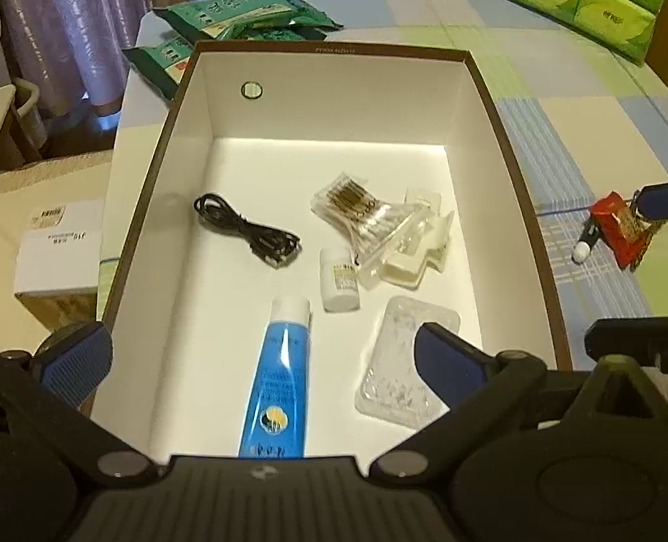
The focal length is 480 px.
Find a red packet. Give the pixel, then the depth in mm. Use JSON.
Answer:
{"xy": [622, 230], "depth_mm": 404}

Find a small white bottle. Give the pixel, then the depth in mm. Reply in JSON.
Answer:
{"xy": [340, 281], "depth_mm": 358}

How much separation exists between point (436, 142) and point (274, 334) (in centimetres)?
26.9

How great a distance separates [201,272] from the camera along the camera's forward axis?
15.10 inches

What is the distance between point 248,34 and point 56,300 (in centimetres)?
40.0

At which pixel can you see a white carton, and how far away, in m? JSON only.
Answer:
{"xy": [58, 259], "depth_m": 0.478}

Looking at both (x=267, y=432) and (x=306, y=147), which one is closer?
(x=267, y=432)

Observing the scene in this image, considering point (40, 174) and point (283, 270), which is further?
point (40, 174)

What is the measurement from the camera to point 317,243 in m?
0.406

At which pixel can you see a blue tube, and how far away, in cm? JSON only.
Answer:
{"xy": [281, 380], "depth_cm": 32.1}

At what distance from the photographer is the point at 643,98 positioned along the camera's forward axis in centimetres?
57.0

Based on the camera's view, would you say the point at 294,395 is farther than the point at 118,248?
No

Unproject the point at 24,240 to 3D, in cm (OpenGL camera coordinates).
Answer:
(-36.9, 2.8, -48.7)

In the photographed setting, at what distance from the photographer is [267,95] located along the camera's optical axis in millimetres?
424

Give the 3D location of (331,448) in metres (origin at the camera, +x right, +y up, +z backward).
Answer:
(0.001, -0.123, -0.315)

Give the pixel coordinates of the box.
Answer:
(507, 137)

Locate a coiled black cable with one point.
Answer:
[247,233]

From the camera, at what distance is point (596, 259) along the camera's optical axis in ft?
1.368

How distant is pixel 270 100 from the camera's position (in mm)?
428

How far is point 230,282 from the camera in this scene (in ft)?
1.249

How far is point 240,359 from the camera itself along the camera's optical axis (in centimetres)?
34.6

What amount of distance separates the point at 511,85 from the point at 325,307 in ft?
1.313

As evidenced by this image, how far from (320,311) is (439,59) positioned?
0.243m
